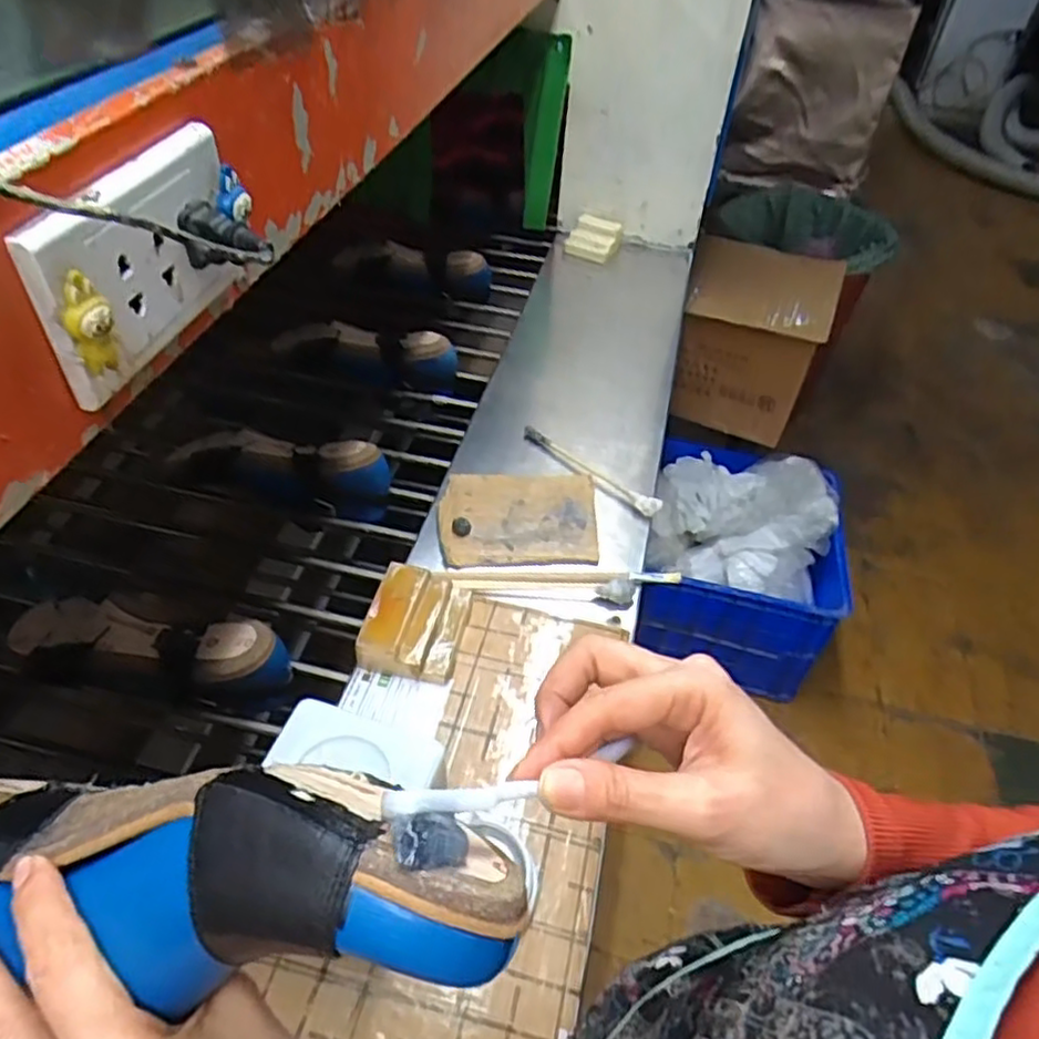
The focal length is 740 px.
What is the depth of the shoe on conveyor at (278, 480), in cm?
85.4
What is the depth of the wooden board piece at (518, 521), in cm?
79.0
